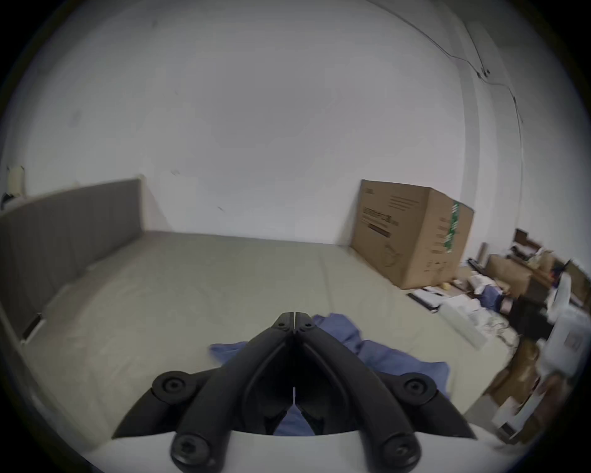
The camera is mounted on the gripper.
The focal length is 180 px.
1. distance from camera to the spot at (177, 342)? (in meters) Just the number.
0.322
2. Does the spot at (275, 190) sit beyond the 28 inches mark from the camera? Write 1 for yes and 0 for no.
1
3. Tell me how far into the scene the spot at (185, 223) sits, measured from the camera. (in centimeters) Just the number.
102.8
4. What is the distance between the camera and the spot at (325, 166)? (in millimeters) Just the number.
1091
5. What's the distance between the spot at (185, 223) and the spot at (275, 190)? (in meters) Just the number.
0.644
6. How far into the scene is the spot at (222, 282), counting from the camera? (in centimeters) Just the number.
62.1
